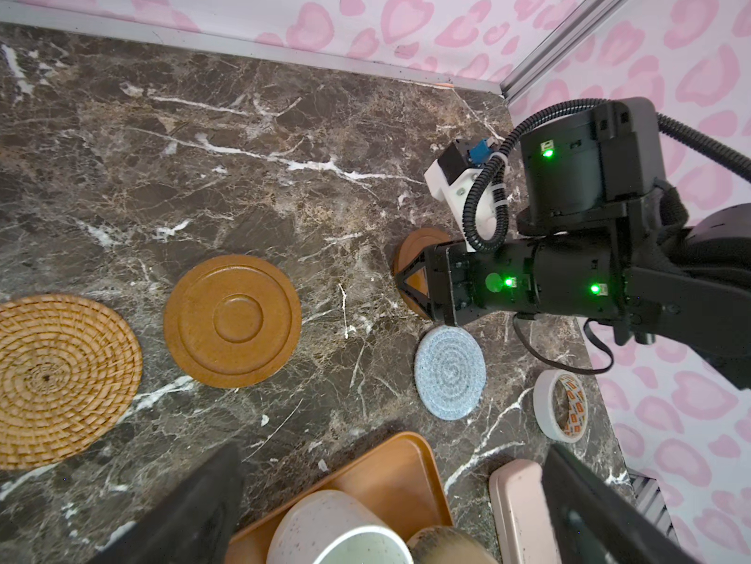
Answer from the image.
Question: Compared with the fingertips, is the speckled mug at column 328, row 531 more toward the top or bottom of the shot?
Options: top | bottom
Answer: bottom

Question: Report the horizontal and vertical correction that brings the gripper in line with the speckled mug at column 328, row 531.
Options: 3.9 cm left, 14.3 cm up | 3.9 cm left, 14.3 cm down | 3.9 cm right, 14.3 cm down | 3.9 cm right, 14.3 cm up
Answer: 3.9 cm left, 14.3 cm down

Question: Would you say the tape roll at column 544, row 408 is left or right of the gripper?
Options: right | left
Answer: right

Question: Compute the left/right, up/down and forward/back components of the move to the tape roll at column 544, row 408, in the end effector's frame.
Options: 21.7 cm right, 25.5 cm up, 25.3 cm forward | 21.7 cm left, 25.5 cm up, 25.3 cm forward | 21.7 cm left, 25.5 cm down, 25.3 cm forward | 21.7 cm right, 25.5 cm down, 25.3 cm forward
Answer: 21.7 cm right, 25.5 cm down, 25.3 cm forward

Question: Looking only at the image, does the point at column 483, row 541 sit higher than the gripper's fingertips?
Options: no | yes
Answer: no

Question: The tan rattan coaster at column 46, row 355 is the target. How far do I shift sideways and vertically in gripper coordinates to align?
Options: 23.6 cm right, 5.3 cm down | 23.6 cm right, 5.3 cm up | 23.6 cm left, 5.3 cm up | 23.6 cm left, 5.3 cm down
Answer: 23.6 cm left, 5.3 cm down

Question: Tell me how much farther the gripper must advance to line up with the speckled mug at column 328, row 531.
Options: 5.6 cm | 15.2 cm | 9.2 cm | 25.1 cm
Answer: 5.6 cm

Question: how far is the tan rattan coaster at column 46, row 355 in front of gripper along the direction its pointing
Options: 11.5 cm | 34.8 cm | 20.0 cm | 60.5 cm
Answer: 11.5 cm

